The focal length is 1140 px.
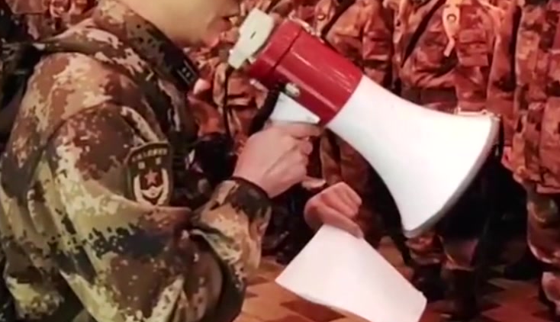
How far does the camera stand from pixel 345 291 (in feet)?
5.18

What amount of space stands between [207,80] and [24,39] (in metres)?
3.92

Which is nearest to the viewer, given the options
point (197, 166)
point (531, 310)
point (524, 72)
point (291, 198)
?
point (197, 166)

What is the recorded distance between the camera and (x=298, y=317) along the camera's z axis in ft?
13.9

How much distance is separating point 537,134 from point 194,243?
90.9 inches

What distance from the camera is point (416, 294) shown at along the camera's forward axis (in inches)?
65.3

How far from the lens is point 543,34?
3419 millimetres

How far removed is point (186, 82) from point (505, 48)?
2369mm

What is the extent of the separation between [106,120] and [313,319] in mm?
2984

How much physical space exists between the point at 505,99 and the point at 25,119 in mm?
2628

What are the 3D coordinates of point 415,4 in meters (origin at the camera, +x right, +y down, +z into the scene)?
(0.52, -0.60, 4.35)

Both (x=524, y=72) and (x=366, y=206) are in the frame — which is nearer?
(x=524, y=72)

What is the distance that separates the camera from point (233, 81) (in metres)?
5.00

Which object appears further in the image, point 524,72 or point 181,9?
point 524,72

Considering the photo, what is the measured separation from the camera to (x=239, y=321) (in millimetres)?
4220

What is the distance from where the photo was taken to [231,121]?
485 centimetres

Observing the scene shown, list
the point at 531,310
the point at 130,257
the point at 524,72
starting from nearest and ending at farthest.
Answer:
the point at 130,257
the point at 524,72
the point at 531,310

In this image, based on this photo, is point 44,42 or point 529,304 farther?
point 529,304

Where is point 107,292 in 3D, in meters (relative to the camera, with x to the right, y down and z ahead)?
(-0.19, 0.15, 1.30)

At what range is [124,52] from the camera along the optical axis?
4.58 ft

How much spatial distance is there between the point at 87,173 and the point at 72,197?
0.10 ft

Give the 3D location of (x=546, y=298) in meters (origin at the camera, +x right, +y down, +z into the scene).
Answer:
(0.90, 0.46, 3.82)

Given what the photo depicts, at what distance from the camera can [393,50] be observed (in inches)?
182
